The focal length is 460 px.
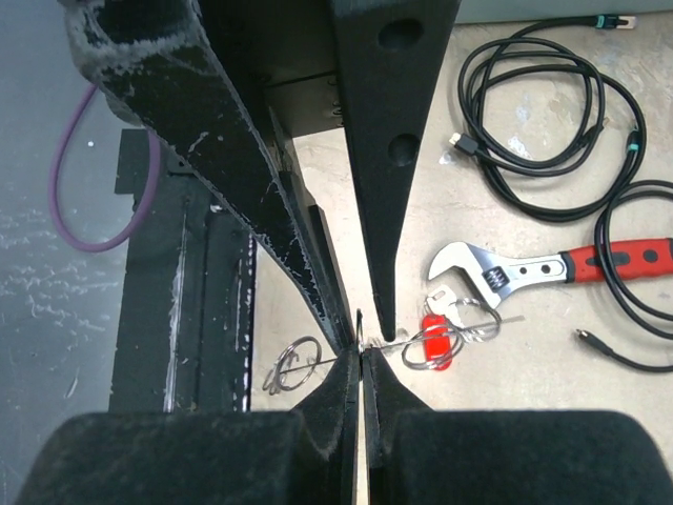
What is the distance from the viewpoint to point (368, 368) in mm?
112

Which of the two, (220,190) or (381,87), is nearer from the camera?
(381,87)

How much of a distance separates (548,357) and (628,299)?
85 millimetres

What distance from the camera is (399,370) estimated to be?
38.5cm

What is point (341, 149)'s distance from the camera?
0.44 metres

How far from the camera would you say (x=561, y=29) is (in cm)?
46.9

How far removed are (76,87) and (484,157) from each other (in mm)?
399

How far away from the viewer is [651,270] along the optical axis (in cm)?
38.4

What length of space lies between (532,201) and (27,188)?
0.47 metres

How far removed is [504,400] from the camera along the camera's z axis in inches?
14.74

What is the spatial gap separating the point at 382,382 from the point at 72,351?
14.86 inches

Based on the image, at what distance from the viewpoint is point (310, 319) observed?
15.81 inches

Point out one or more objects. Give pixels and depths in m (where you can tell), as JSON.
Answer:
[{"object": "keyring", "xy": [482, 323]}, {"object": "red-handled wrench", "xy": [545, 268], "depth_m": 0.392}, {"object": "red tag", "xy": [434, 342], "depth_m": 0.386}, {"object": "small silvery key", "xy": [443, 305], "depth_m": 0.396}]

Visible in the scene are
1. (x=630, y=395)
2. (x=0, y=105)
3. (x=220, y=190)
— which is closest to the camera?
(x=220, y=190)

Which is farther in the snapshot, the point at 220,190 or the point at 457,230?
the point at 457,230

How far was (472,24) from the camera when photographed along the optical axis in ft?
1.54

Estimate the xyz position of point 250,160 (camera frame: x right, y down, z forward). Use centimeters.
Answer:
(-1.9, -2.0, 10.2)

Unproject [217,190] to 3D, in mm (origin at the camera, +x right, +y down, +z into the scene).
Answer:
(-28, -14, 109)
